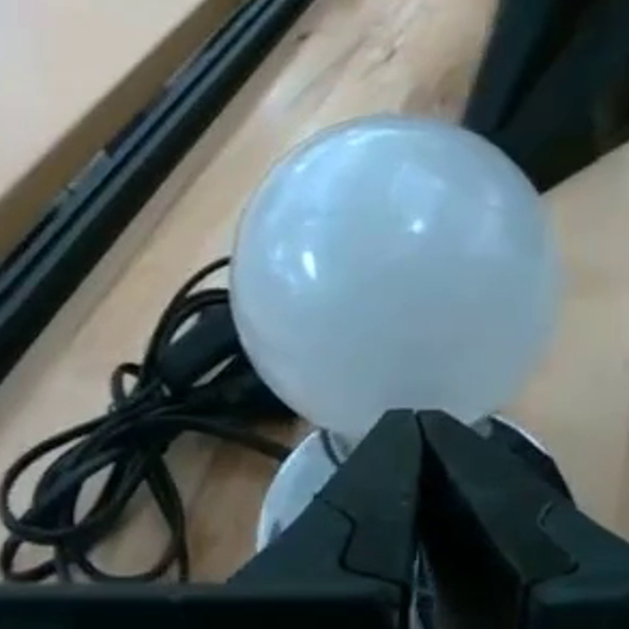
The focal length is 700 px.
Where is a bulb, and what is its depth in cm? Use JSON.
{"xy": [391, 267], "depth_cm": 11.3}
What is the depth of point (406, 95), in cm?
38.9
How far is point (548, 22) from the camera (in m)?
0.15
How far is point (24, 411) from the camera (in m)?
0.27
